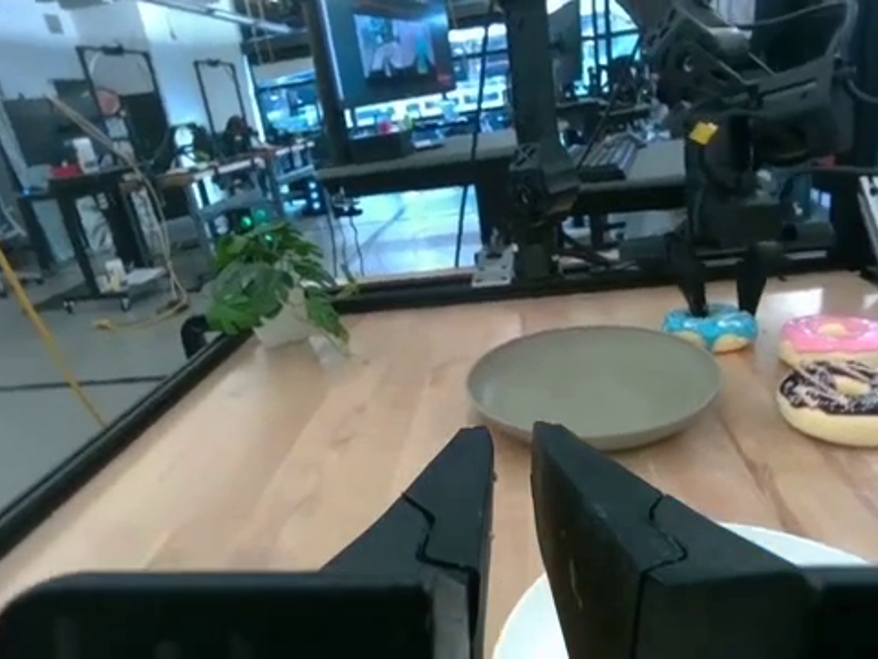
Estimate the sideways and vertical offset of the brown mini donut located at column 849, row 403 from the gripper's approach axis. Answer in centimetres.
right 24.9 cm / down 11.6 cm

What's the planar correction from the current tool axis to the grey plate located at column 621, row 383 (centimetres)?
right 13.0 cm / down 14.9 cm

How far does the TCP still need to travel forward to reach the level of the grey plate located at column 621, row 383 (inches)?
13.8 in

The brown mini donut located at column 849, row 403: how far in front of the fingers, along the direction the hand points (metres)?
0.247 m

